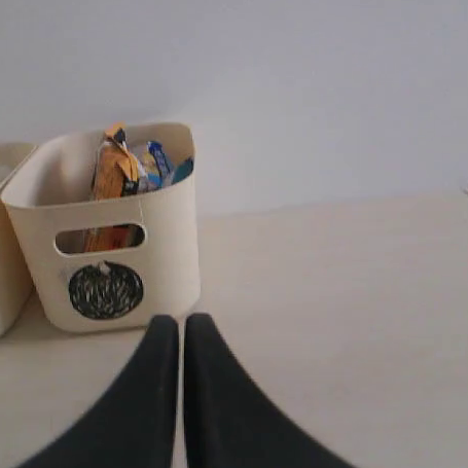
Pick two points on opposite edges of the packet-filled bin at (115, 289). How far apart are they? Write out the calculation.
True span: about 16.0 cm
Opposite edges: (19, 239), (196, 219)
Apparent span = sqrt((196 - 19)^2 + (239 - 219)^2) = 178 px
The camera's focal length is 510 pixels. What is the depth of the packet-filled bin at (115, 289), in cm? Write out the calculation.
Depth = focal length * true span / apparent span = 510 * 16.0 / 178 = 45.8 cm
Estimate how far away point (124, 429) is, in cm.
7.1
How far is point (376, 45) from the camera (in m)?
0.607
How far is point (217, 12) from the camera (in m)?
0.587
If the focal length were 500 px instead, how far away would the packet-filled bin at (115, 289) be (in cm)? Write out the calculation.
Depth = focal length * true span / apparent span = 500 * 16.0 / 178 = 44.9 cm
